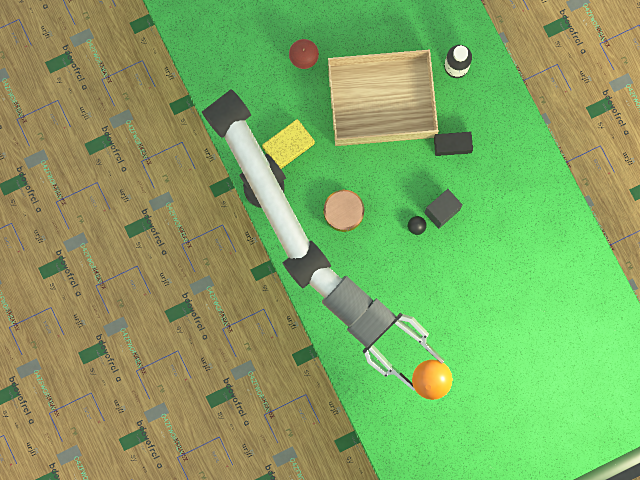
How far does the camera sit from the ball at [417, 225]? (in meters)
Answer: Maybe 3.62 meters.
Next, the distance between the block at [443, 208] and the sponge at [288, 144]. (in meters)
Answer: I'd say 0.35 meters.
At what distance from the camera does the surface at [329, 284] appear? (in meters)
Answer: The camera is 3.38 meters from the surface at [329, 284].
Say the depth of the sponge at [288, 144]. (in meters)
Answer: Maybe 3.65 meters.
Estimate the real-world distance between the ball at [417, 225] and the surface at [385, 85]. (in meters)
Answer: approx 0.32 meters
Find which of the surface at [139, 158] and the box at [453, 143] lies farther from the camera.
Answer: The surface at [139, 158] is further.
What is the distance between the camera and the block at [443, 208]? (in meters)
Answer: Maybe 3.60 meters.
